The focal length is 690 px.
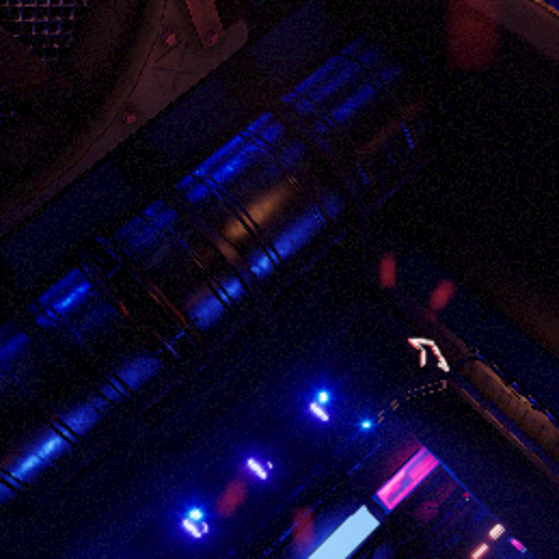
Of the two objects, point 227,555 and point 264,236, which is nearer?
point 264,236

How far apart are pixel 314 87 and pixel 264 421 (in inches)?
1537

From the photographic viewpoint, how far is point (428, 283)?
1118 cm

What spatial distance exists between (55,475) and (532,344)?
23.1ft

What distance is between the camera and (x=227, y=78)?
8087 millimetres

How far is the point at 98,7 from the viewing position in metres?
6.23

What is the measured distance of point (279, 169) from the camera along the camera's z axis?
7.74 meters

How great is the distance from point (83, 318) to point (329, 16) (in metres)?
4.48

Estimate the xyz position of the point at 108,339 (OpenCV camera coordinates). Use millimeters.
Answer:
(-1703, 672, 7250)

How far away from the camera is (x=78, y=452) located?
292 inches

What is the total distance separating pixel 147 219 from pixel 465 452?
49.9 ft

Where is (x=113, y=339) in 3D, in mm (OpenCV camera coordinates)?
(-1663, 673, 7262)

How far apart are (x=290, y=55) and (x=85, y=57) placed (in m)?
3.05

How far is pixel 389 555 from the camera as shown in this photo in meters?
27.1

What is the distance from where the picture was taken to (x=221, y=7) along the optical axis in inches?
263

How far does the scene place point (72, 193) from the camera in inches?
303

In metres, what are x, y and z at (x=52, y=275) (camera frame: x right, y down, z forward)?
(-2.55, 0.03, 8.33)

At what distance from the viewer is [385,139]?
799 centimetres

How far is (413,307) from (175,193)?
17.3 feet
